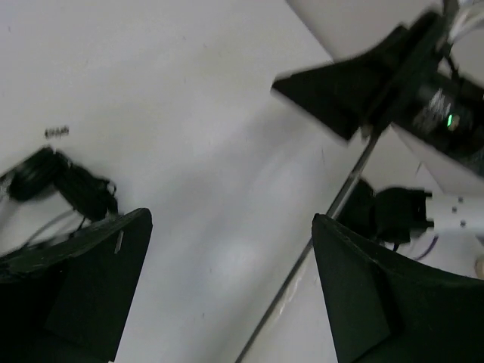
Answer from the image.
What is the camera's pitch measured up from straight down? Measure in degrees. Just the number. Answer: 32
